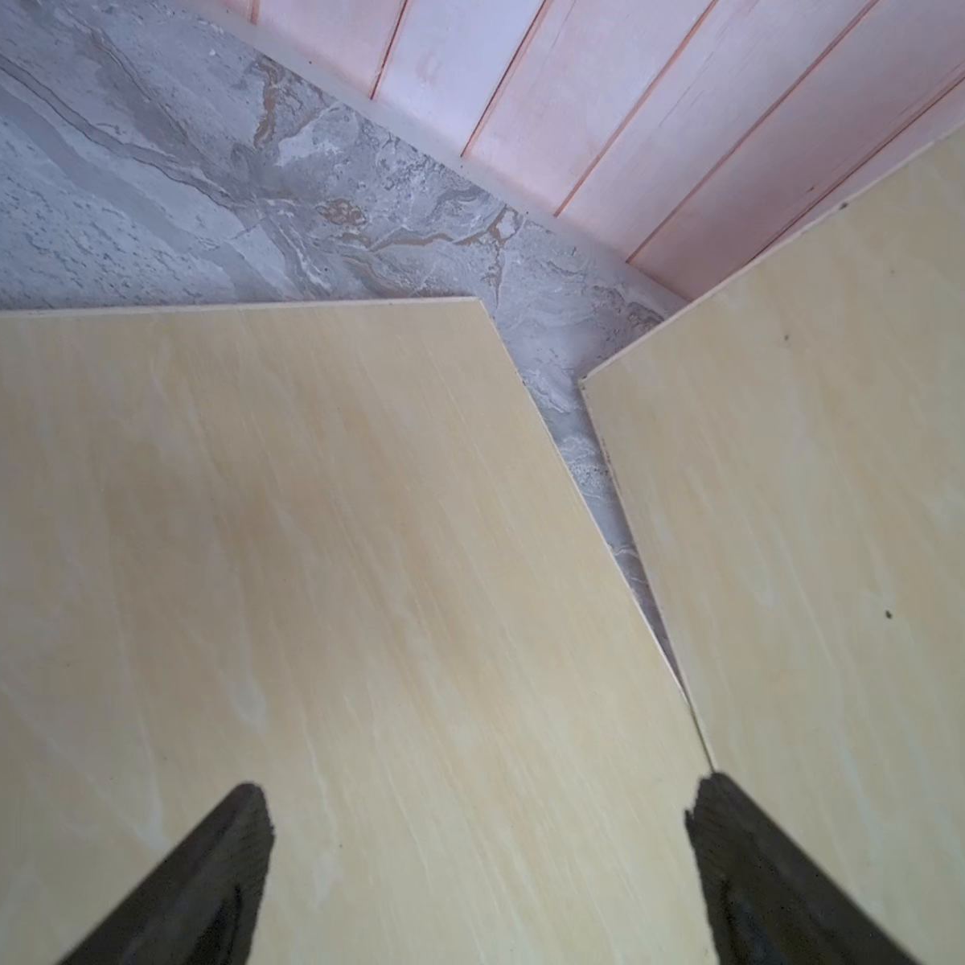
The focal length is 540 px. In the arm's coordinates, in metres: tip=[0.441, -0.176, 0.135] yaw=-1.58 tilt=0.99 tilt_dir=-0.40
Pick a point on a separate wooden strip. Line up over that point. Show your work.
Separate wooden strip: at (917, 42)
Going straight down, the gripper lands at: (341, 778)
Gap right in the image ≈ 0.232 m
Gap up in the image ≈ 0.323 m
Image right, in the arm's axes = (cos(yaw), sin(yaw)) = (cos(-1.58), sin(-1.58)) = (-0.009, -1.000)
Image up, in the arm's axes = (-sin(yaw), cos(yaw)) = (1.000, -0.009)
Move = gap right · image right + gap up · image up = 0.232 · (-0.009, -1.000) + 0.323 · (1.000, -0.009) = (0.321, -0.235) m
Target = tip + move = (0.441, -0.176) + (0.321, -0.235) = (0.762, -0.411) m
Distance to move = √(0.321² + (-0.235)²) = 0.398 m
Lined up already (within 0.02 m)? 0.398 ≥ 0.02, so no
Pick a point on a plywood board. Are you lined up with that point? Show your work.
Plywood board: at (124, 560)
Going straight down, the gripper lands at: (341, 778)
Gap right in the image ≈ -0.069 m
Gap up in the image ≈ 0.056 m
Image right, in the arm's axes = (cos(yaw), sin(yaw)) = (cos(-1.58), sin(-1.58)) = (-0.009, -1.000)
Image up, in the arm's axes = (-sin(yaw), cos(yaw)) = (1.000, -0.009)
Move = gap right · image right + gap up · image up = -0.069 · (-0.009, -1.000) + 0.056 · (1.000, -0.009) = (0.057, 0.068) m
Target = tip + move = (0.441, -0.176) + (0.057, 0.068) = (0.498, -0.108) m
Distance to move = √(0.057² + 0.068²) = 0.089 m
Lined up (within 0.02 m)? 0.089 ≥ 0.02, so no
